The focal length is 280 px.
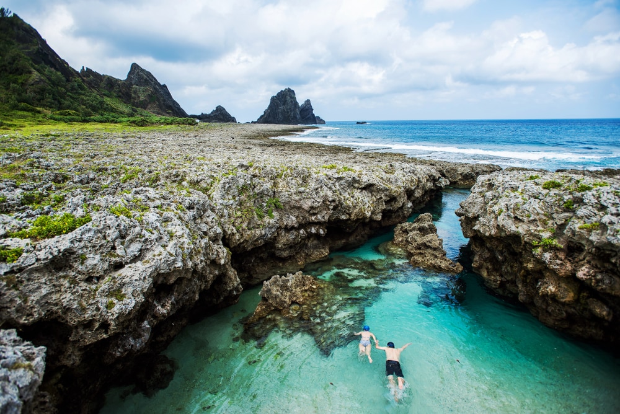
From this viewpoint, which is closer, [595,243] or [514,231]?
[595,243]

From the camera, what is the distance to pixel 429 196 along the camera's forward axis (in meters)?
32.4

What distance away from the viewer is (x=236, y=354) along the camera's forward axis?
38.0 ft

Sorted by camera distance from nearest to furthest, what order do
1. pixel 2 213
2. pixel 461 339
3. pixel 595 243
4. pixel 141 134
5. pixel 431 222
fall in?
1. pixel 2 213
2. pixel 595 243
3. pixel 461 339
4. pixel 431 222
5. pixel 141 134

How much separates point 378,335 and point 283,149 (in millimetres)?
36457

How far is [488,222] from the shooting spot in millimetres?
14922

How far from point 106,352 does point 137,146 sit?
69.1 ft

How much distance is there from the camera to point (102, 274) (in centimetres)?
823

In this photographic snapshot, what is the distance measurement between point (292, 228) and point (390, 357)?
9.18 m

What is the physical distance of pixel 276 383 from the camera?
406 inches

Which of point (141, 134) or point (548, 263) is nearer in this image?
point (548, 263)

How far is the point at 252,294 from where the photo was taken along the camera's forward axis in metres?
15.5

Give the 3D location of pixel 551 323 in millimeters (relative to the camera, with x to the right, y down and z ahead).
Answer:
(11149, 5367, 12750)

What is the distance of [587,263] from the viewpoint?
35.9 feet

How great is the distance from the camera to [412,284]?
16.4m

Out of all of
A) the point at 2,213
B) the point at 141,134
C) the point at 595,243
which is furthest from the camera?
the point at 141,134

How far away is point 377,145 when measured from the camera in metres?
75.2

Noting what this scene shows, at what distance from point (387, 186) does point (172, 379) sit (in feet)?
60.4

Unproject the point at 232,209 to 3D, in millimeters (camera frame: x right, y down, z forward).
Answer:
(-4317, 156, 15445)

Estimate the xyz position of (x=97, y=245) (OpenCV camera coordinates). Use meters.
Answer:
(-6.49, 1.18, 8.45)

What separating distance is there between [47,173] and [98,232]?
7408 millimetres

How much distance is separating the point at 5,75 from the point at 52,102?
41.0ft

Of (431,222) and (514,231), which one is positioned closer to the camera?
(514,231)
